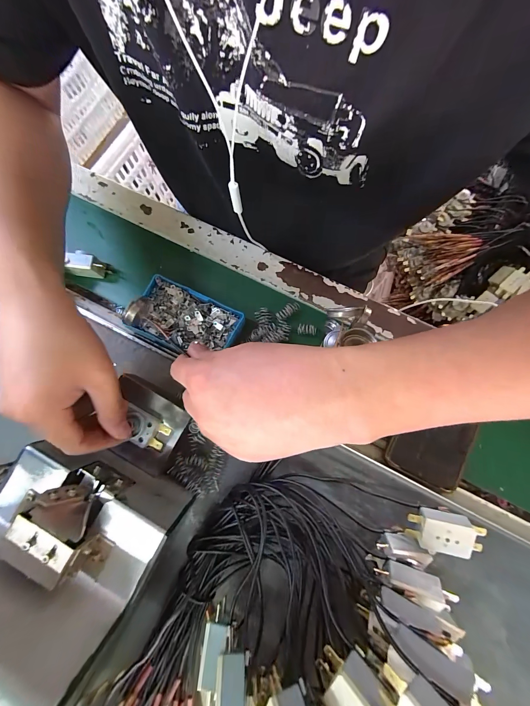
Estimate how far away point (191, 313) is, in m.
0.308
